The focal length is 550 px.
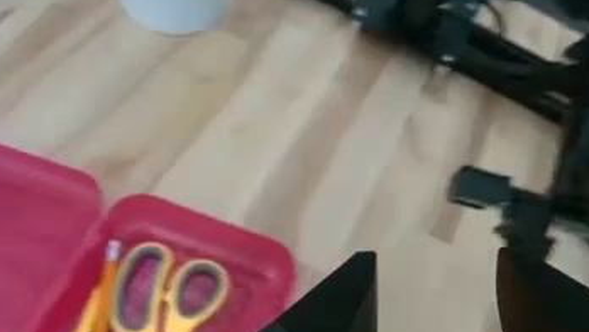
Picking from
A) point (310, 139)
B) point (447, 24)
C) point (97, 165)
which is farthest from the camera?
point (447, 24)

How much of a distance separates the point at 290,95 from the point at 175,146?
12.2cm

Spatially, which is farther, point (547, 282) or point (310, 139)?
point (310, 139)

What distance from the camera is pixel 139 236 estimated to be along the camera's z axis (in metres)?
0.427

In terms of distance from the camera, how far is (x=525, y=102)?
23.40 inches

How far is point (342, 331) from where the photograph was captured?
7.0 cm

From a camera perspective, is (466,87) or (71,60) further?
(466,87)

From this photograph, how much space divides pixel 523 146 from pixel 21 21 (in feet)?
1.627

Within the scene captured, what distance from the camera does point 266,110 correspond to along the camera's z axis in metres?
0.524

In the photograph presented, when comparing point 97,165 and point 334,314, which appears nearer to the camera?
point 334,314

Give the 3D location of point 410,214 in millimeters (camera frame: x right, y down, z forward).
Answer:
(106, 44, 488)

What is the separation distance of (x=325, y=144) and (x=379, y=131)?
60 millimetres

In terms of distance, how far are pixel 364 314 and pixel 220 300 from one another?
0.338 m

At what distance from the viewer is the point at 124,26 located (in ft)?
1.795

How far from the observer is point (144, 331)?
0.386 m

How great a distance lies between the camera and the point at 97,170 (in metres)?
0.460

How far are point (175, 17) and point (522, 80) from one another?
36.8 centimetres

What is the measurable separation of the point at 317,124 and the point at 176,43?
0.155 metres

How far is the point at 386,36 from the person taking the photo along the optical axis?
1.987ft

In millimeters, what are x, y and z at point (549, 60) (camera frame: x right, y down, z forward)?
(317, -133, 646)

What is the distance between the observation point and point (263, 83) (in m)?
0.542

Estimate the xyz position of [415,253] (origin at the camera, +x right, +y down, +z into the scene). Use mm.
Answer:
(106, 76, 466)

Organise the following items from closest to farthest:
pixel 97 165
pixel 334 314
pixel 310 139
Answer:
pixel 334 314
pixel 97 165
pixel 310 139
